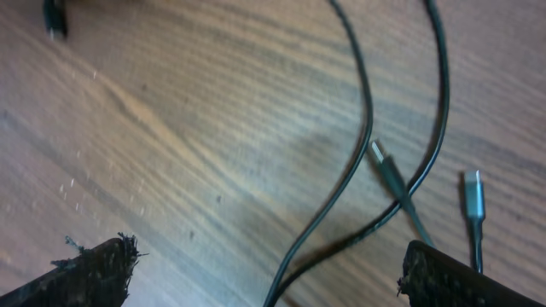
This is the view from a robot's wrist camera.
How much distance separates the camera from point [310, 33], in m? The distance from the camera to point [310, 33] is 0.200 m.
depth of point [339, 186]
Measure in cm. The distance between the lens and point [339, 186] is 19.0 cm.
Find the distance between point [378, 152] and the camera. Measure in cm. From where the picture was taken, point [378, 152] is about 18.8 cm away.
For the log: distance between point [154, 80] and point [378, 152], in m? The actual distance between point [154, 80] and point [378, 152] is close to 0.175 m.
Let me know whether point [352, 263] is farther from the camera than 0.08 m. yes
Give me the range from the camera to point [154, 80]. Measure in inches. From where the picture was taken, point [154, 80] is about 8.5 in away.
